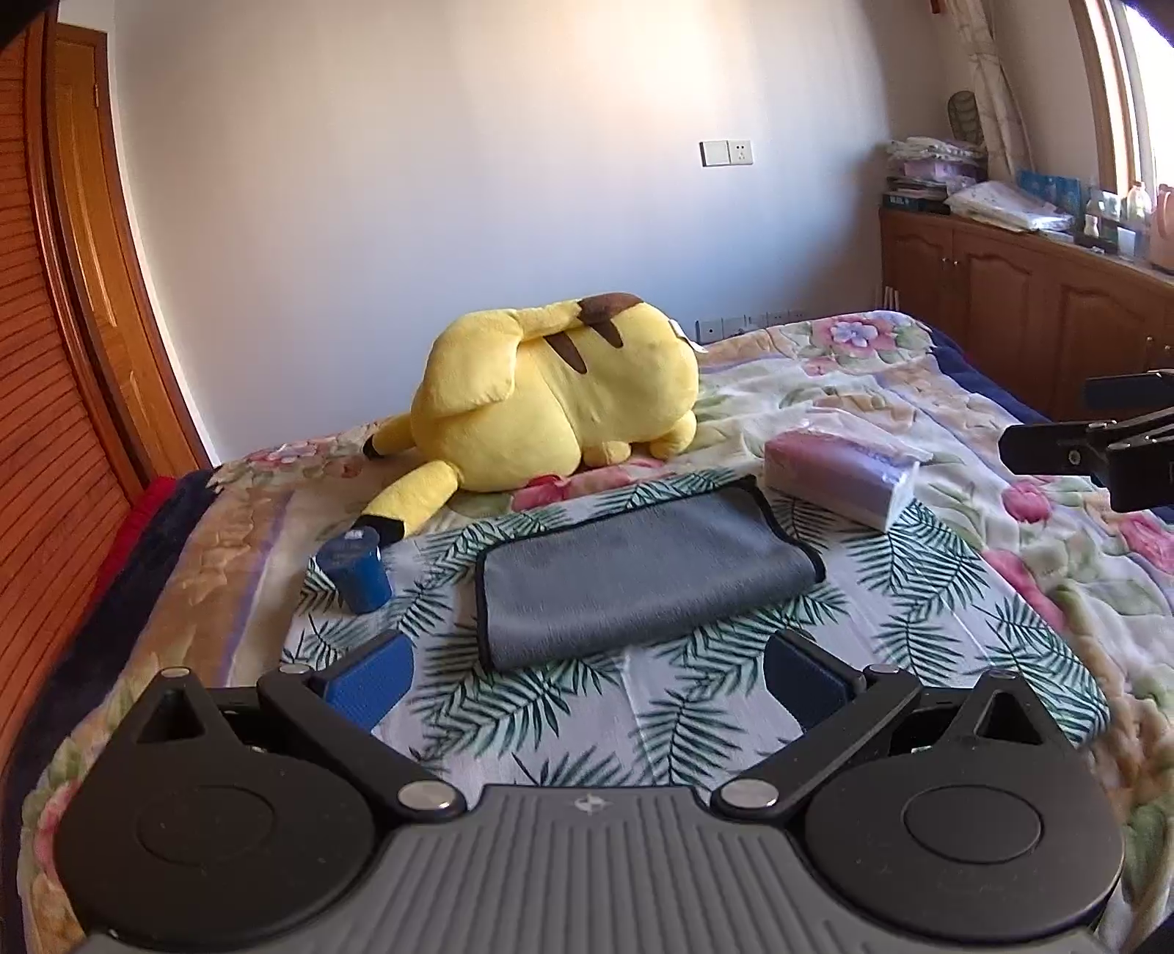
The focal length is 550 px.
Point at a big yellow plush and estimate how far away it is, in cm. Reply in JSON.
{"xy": [558, 397], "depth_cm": 68.1}
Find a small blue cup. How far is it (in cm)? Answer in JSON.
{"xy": [356, 569], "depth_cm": 47.9}
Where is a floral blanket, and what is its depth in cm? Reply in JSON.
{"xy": [881, 368], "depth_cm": 86.0}
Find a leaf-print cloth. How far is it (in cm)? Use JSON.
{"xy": [661, 705], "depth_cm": 37.7}
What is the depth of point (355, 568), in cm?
47.9
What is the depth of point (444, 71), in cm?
116.3
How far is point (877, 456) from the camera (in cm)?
50.1
